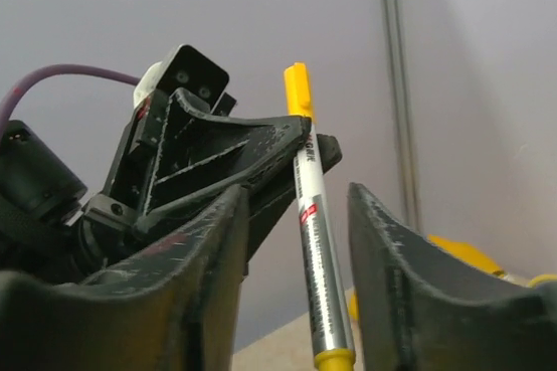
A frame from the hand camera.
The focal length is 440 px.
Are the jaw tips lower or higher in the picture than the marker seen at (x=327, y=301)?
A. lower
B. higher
B
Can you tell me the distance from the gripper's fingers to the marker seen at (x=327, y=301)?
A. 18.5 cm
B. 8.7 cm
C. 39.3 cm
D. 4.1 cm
D
